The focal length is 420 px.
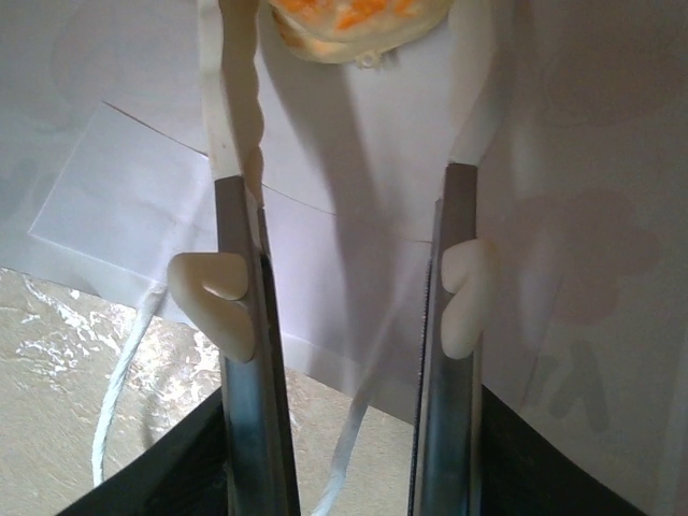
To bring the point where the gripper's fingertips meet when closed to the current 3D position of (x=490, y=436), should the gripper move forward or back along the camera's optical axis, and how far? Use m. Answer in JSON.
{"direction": "back", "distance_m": 0.028}

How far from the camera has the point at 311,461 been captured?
0.552 feet

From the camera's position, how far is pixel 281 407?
0.078 metres

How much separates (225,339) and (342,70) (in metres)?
0.125

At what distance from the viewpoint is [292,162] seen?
0.161 meters

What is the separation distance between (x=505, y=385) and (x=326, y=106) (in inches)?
5.16

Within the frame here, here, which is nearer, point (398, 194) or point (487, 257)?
point (487, 257)

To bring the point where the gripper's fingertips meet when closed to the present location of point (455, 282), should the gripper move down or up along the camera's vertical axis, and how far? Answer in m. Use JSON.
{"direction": "up", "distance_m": 0.028}

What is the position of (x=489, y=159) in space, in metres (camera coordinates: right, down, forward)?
(0.057, -0.038, 0.164)

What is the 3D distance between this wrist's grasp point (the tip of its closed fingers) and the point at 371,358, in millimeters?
73

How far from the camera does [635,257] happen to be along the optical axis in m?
0.169

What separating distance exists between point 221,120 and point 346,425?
0.413 ft

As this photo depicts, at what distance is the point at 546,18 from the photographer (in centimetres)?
16.2

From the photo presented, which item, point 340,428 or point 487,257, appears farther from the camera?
point 340,428

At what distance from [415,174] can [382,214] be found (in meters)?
0.020

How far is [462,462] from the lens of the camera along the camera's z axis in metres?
0.065

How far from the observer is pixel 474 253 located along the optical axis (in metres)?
0.074

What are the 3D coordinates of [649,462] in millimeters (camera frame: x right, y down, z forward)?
(126, 85, 172)

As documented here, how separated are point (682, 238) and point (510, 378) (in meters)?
0.090

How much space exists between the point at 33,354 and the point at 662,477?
0.845 ft

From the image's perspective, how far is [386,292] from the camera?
0.166 m

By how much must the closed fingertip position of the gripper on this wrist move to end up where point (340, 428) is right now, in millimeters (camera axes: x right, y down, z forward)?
(-3, 37, 73)

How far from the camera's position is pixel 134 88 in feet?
0.516

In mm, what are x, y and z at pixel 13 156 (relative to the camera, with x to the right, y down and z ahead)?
(-124, -37, 156)

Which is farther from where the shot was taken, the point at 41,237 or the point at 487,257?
the point at 41,237
